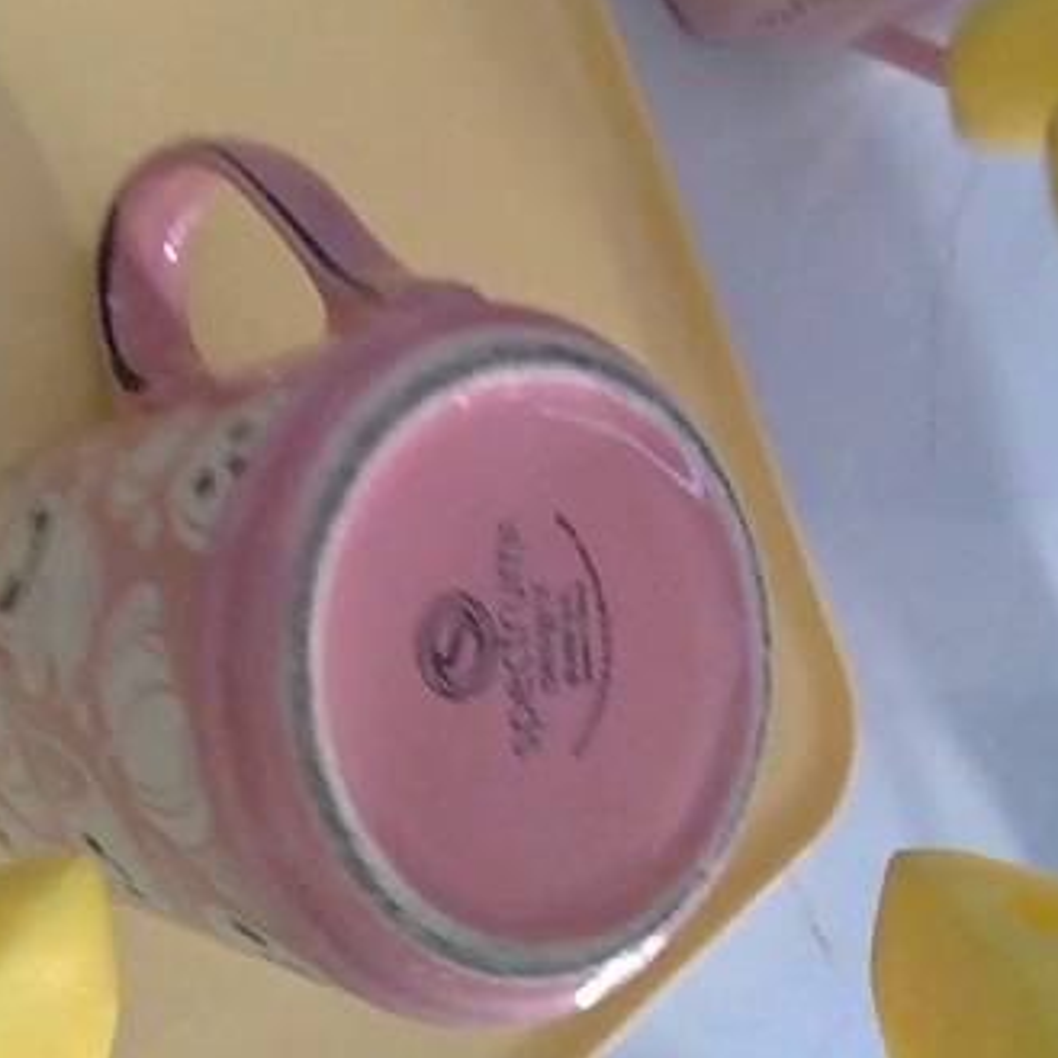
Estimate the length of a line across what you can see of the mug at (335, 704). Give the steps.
Physical size: about 8.2 cm
Opposite edges: (223, 941), (525, 309)
Size in pixels = sqrt((525 - 223)^2 + (941 - 309)^2) = 700 px
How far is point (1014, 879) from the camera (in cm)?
8.4
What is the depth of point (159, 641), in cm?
13.9
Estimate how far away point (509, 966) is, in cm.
13.7
